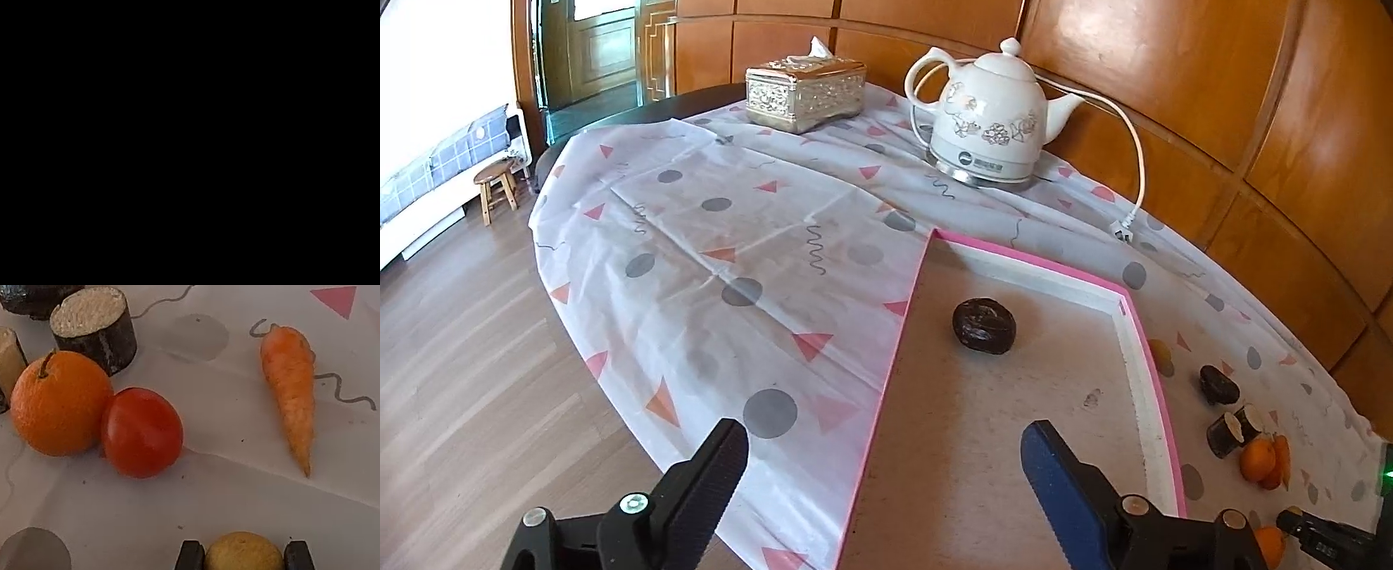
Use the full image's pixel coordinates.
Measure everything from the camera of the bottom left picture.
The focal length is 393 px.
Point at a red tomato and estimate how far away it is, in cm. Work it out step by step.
Location: (142, 432)
Endpoints: (142, 388), (142, 478)
Apparent span = 478 − 388 = 90 px
Physical span ≈ 3.1 cm
Distance = focal length × physical span / apparent span = 393 × 3.1 / 90 = 13.5 cm
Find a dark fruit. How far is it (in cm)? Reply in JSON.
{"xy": [41, 287], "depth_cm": 15.8}
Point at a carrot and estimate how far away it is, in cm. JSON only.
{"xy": [292, 392], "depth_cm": 14.6}
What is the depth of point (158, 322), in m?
0.180
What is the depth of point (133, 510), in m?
0.133
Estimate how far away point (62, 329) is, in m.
0.144
